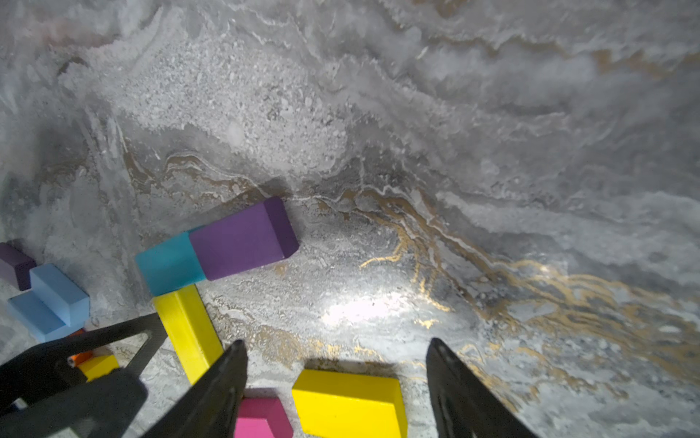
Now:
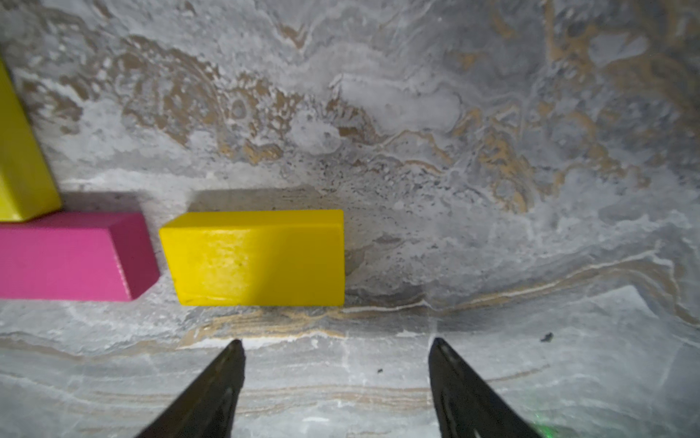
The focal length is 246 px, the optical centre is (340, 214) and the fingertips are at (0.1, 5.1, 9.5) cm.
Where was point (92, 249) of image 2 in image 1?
[260, 433]
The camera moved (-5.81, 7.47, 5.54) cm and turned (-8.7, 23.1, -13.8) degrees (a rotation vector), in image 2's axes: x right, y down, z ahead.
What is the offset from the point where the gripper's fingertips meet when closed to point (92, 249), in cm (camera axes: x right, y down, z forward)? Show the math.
Match in image 1: (260, 433)
Lens distortion: small, but non-square pixels can throw off triangulation
Depth ≈ 8.4 cm
Right of the camera = (x − centre x) × depth / focal length = (92 − 340) × 8.4 / 246 = -8.5 cm
Down from the camera = (y − centre y) × depth / focal length = (249 − 214) × 8.4 / 246 = 1.2 cm
Offset = (right, down, depth) − fingertips = (-8.5, 1.2, 8.4) − (0.1, 5.1, 9.5) = (-8.6, -3.9, -1.1) cm
Would the fingertips close on that exact spot? no
